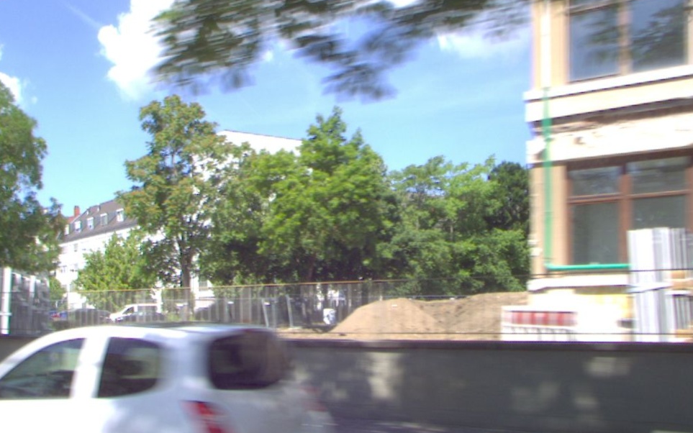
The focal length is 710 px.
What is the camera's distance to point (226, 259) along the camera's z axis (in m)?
48.3

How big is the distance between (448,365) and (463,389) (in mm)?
314

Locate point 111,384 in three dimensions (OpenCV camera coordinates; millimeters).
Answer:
(-1696, 1152, 4856)

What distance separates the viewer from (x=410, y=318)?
117 ft

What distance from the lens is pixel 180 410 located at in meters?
4.48

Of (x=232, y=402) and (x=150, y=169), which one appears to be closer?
(x=232, y=402)

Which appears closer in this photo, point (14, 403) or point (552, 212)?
point (14, 403)

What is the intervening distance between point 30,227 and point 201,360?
124 ft

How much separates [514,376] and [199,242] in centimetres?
3697

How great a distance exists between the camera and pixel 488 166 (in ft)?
227

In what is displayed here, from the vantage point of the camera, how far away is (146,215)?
4648cm

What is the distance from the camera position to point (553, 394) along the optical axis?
791 cm

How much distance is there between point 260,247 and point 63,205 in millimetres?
11979

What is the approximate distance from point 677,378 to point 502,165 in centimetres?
6847

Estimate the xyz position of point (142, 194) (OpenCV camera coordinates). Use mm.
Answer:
(-12375, -1330, 42256)

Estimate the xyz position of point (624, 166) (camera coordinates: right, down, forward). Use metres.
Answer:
(6.14, -1.01, 16.78)

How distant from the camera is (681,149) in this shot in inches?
643

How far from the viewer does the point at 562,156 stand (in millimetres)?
17120

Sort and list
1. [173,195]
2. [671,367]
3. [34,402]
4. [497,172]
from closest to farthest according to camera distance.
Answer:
[34,402] → [671,367] → [173,195] → [497,172]

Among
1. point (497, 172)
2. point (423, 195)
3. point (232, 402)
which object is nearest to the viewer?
point (232, 402)

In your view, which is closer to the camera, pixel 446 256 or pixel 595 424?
pixel 595 424

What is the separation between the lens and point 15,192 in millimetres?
35244

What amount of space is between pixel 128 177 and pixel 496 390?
37848 millimetres
